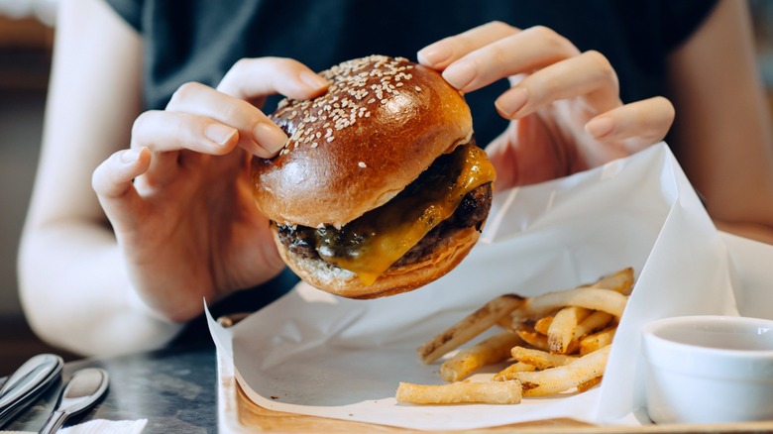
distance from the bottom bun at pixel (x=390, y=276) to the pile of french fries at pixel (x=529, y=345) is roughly 7.7 centimeters
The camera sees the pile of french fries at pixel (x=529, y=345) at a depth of 48.9 centimeters.
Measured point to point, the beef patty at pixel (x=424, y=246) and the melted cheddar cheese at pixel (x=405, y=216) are 1.7 centimeters apart.
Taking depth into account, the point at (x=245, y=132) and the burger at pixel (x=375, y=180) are 6.4 centimeters apart.
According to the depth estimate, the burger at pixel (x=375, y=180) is 44.8 centimeters from the camera.
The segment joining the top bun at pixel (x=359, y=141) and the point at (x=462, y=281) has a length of 13.2 centimeters.
